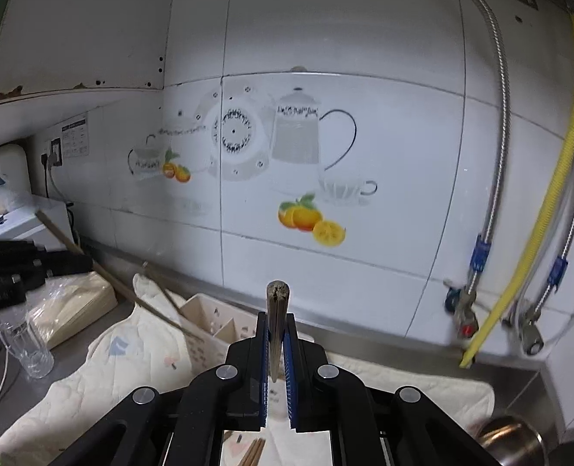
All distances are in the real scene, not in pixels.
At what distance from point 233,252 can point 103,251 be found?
15.69 inches

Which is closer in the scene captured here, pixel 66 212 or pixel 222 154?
pixel 222 154

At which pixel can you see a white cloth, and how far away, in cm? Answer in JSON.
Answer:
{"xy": [99, 375], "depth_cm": 34.3}

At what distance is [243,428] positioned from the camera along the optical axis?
5.9 cm

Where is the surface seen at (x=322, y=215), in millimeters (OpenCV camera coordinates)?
(49, -25, 363)

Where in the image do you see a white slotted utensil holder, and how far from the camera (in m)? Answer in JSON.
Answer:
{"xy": [216, 323], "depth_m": 0.397}

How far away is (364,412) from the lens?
5.3cm

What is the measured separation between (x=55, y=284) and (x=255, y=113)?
54.4 cm

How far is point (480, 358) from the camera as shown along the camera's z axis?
316 mm

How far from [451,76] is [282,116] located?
0.757 feet

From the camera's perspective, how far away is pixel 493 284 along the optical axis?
295 millimetres

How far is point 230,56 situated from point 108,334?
550mm

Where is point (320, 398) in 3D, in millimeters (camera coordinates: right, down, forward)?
(10, 47, 65)

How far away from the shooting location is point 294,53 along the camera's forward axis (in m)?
0.296

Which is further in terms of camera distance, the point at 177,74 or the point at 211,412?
the point at 177,74

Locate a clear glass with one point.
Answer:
(25, 345)

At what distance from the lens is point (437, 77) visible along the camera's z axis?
0.807ft

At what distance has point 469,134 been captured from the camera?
0.838 feet

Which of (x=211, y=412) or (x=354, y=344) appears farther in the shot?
(x=354, y=344)

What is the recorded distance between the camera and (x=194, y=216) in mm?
445
